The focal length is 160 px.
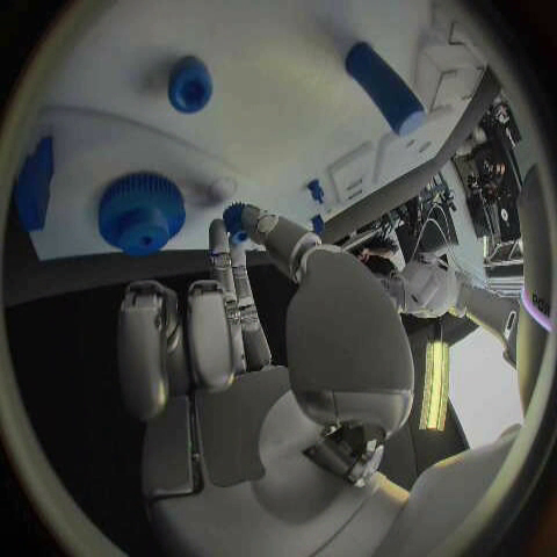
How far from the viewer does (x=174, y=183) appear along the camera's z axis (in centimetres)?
8.1

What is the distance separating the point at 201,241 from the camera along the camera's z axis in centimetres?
16.5

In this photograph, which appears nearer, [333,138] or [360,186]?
[333,138]

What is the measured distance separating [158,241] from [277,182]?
105 millimetres

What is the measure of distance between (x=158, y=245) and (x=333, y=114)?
0.139 m

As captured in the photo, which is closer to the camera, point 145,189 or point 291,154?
point 145,189

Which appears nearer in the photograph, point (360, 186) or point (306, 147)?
point (306, 147)

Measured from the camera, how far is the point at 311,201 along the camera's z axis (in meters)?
0.194

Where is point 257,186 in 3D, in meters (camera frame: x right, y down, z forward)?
(-0.015, -0.062, 0.124)

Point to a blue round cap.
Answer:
[190,84]

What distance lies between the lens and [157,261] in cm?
16.6

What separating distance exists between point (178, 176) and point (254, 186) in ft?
0.207

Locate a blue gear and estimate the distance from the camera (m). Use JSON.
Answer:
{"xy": [140, 212], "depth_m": 0.066}

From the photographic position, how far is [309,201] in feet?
0.633

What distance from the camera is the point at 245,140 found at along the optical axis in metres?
0.078

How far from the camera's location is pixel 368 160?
139 mm

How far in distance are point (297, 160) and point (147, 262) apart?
19.0cm

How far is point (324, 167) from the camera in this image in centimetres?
13.5

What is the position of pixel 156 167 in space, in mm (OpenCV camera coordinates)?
(-66, -49, 64)
